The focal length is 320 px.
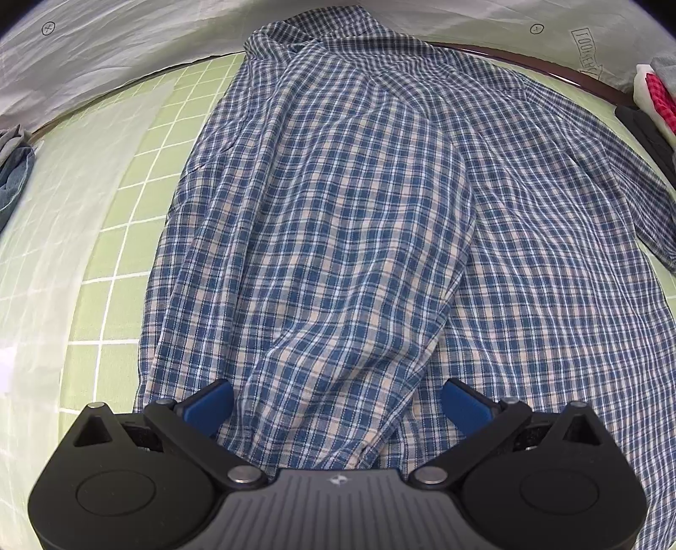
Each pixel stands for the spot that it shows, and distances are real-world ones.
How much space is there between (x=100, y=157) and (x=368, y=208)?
0.30 metres

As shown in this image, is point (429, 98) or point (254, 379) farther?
point (429, 98)

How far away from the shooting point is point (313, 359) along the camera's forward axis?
132 mm

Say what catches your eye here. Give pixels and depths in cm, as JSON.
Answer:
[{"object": "green grid mat", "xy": [140, 178], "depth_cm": 21.5}]

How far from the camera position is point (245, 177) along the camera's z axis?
171 millimetres

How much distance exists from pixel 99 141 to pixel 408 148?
0.35 meters

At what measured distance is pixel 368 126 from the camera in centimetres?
17.9

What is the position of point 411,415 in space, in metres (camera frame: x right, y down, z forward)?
(0.033, 0.049, 0.135)

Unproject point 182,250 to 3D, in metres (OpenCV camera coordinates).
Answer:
(-0.086, -0.032, 0.158)

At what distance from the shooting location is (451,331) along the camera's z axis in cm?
15.2

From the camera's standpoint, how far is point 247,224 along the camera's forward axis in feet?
0.51

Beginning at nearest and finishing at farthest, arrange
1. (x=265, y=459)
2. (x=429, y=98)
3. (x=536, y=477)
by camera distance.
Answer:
(x=536, y=477), (x=265, y=459), (x=429, y=98)

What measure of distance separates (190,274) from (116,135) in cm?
27.0

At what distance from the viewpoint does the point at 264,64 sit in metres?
0.24

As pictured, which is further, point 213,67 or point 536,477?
point 213,67

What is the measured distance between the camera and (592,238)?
175mm

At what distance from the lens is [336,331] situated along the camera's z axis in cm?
13.7

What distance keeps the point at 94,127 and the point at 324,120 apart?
34.0cm
